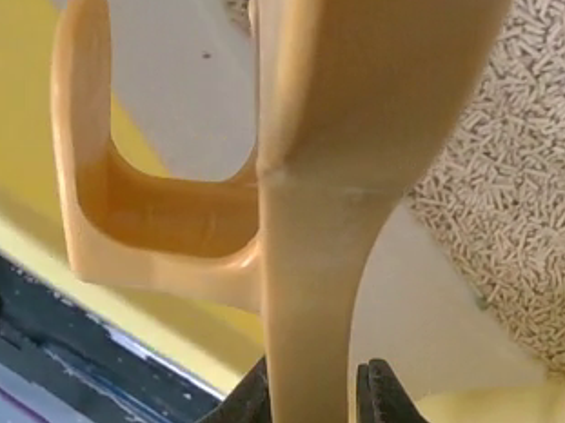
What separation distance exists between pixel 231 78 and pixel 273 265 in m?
0.135

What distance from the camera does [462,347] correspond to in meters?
0.251

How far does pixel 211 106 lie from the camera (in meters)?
0.210

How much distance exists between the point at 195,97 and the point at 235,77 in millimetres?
14

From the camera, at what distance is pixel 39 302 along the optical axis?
463 mm

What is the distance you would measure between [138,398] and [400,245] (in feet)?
0.884

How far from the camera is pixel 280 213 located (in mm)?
86

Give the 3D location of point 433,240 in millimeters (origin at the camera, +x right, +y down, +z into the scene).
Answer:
(51, 10, 237)

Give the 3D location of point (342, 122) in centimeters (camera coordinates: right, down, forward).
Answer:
(0.7, -1.0, 8.0)

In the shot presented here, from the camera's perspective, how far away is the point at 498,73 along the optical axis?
7.19 inches

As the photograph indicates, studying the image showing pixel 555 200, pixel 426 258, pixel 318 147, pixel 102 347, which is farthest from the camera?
pixel 102 347

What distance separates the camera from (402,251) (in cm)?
24.5

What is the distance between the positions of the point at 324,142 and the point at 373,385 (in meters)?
0.056

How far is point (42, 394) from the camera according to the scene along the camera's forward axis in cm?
54.4

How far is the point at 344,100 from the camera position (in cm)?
7.9

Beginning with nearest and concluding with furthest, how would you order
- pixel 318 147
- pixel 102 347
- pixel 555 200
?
1. pixel 318 147
2. pixel 555 200
3. pixel 102 347

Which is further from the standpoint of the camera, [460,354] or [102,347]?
[102,347]

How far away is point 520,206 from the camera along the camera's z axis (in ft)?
0.680

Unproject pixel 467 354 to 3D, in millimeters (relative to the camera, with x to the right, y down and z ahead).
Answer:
(67, 52, 251)

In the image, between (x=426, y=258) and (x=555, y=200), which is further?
(x=426, y=258)

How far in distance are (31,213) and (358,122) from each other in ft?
0.278

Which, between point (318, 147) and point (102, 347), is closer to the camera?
point (318, 147)

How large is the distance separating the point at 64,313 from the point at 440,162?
0.308m
